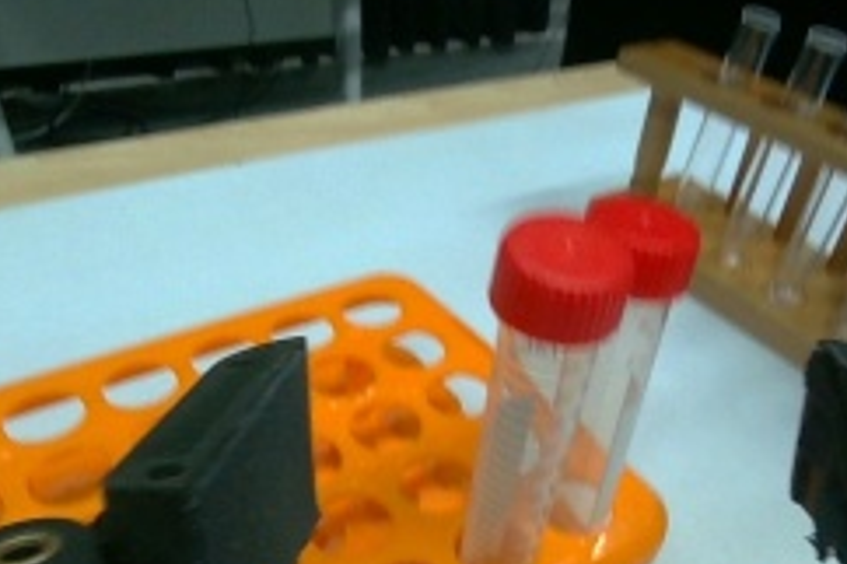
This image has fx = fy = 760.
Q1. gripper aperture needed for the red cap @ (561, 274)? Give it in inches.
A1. about 0.8 in

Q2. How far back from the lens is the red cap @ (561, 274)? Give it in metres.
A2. about 0.108 m

